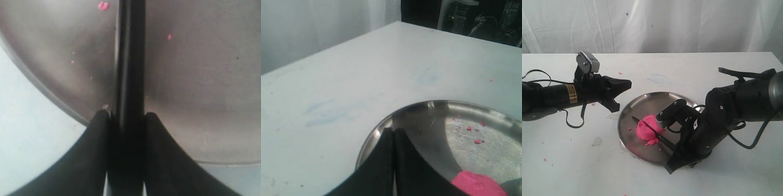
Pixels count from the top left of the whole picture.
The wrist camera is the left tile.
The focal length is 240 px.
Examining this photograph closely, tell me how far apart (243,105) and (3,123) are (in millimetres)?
138

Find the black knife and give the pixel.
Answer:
[131,46]

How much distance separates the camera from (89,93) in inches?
5.15

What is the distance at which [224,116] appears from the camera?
0.445ft

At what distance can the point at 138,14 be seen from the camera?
116mm

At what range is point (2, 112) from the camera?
0.476 feet

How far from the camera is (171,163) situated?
0.255 ft

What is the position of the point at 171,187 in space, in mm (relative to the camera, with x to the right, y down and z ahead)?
(11, 24, 67)

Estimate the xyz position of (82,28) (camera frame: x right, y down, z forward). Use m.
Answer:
(-0.026, -0.037, 0.129)

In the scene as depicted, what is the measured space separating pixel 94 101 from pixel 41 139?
0.144ft

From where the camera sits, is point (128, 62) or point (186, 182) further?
point (128, 62)

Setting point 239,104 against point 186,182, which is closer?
point 186,182

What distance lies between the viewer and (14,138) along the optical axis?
0.149 metres

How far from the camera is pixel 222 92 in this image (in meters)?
0.136

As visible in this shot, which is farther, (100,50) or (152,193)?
(100,50)

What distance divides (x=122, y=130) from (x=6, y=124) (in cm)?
8.3

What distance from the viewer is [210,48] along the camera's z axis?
0.131 m

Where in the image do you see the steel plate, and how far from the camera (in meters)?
(208, 70), 0.134 meters
